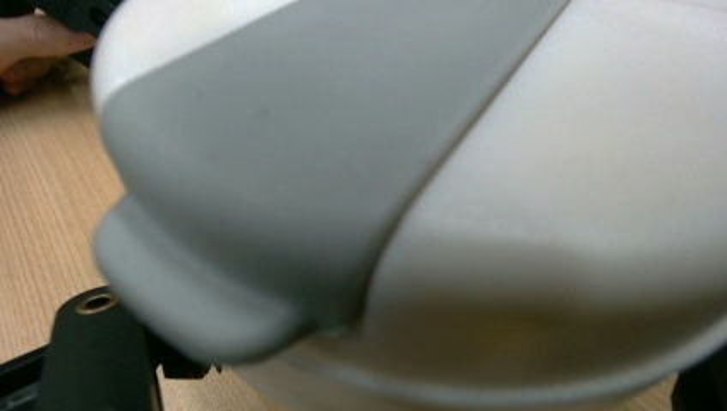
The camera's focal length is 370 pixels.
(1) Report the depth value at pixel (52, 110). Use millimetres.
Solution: 224 millimetres
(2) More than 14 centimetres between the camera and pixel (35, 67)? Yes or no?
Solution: Yes
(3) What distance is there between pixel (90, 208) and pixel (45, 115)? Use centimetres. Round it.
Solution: 9 centimetres
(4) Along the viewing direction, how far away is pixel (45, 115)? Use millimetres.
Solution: 220 millimetres
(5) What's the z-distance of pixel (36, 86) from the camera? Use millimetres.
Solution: 240 millimetres
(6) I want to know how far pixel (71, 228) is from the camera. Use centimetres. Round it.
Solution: 17 centimetres
